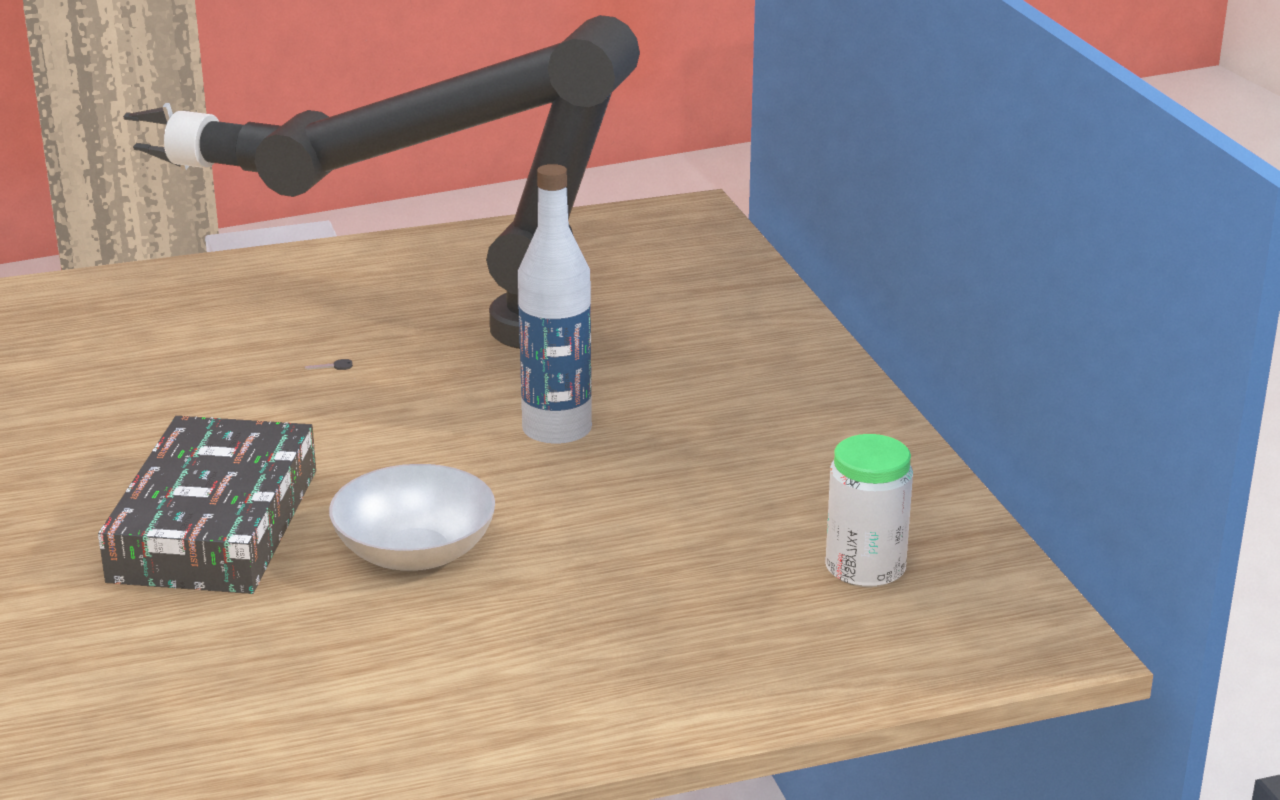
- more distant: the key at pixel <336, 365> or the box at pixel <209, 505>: the key
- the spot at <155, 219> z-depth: 13.9 ft
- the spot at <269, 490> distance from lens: 6.8 ft
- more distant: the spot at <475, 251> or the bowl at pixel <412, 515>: the spot at <475, 251>
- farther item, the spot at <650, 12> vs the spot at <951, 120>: the spot at <650, 12>
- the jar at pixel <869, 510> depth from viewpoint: 6.5 ft
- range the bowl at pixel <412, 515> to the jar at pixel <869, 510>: 1.5 ft
